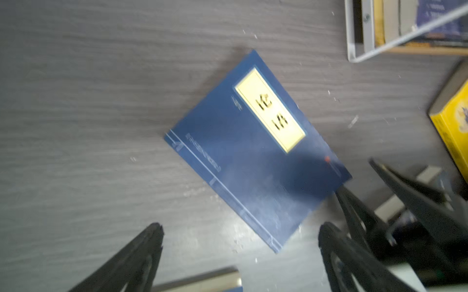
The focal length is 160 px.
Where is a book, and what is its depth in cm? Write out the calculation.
Location: (253, 151)
Opposite edges: (207, 93), (317, 206)
Apparent size = sqrt((317 - 207)**2 + (206 - 93)**2) = 158 px
True size ~ 18.0 cm
Distance = focal length * true size / apparent size = 160 * 18.0 / 158 = 18.2 cm
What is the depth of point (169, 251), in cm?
17.8
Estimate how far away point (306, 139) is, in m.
0.19
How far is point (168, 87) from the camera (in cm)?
17.4
